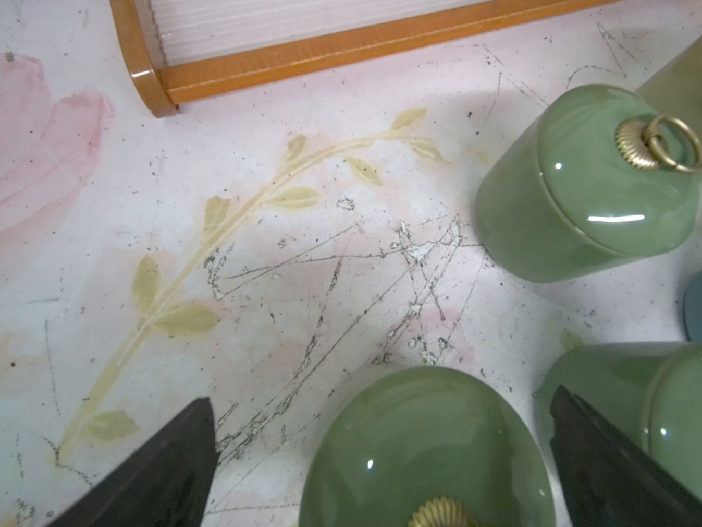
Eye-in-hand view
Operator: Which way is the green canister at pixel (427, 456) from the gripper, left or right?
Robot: right
